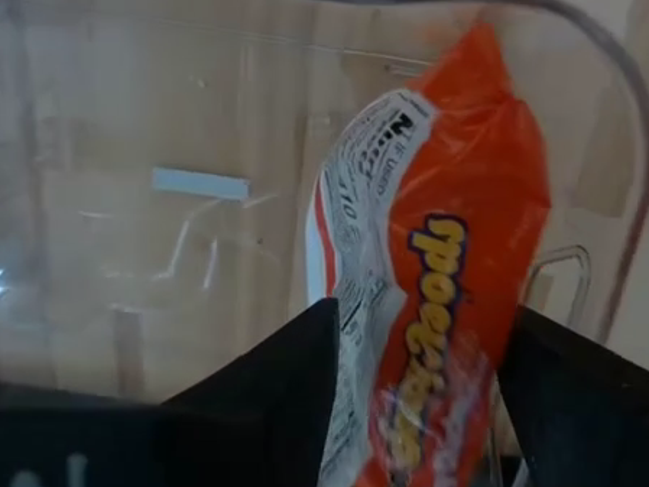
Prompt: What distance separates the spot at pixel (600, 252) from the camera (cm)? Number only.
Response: 17.8

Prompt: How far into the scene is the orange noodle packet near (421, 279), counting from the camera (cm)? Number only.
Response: 8.8

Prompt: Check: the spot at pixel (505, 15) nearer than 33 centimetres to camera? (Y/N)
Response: Y

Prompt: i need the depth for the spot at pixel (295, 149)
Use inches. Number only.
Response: 7.2

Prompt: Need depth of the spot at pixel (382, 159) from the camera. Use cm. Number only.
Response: 9.2

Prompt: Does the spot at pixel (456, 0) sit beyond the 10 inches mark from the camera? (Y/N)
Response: N

